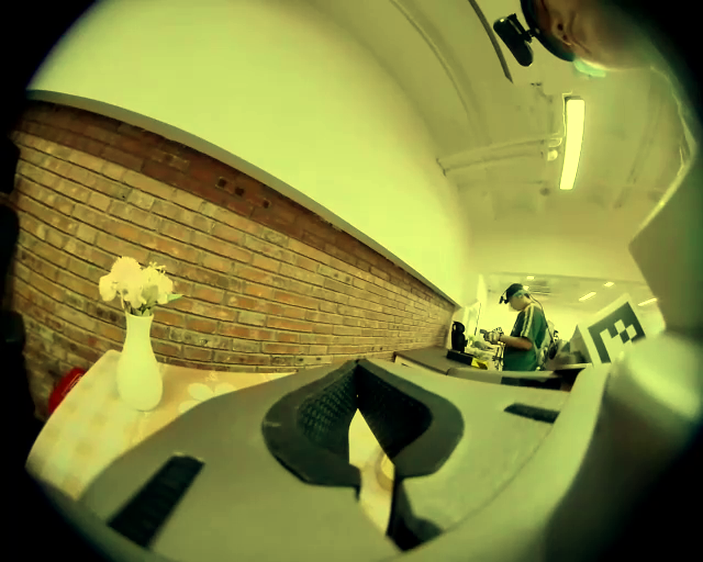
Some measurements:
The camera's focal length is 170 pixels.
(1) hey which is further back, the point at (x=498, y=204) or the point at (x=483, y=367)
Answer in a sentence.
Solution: Depth comparison of the point at (x=498, y=204) and the point at (x=483, y=367): the farther is the point at (x=498, y=204).
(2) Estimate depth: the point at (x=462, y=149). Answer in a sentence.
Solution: In this image, the depth of the point at (x=462, y=149) is roughly 1.50 meters.
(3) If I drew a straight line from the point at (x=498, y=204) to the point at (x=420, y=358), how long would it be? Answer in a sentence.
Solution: Measured in 3D, the distance from the point at (x=498, y=204) to the point at (x=420, y=358) is 2.76 meters.
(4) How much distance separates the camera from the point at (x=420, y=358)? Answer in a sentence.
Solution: From the lens, the point at (x=420, y=358) is about 1.30 meters away.
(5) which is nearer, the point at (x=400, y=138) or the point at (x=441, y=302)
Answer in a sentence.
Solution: Checking the point at (x=400, y=138) against the point at (x=441, y=302), the one with less depth is the point at (x=400, y=138).
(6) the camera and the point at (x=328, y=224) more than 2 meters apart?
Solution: No.
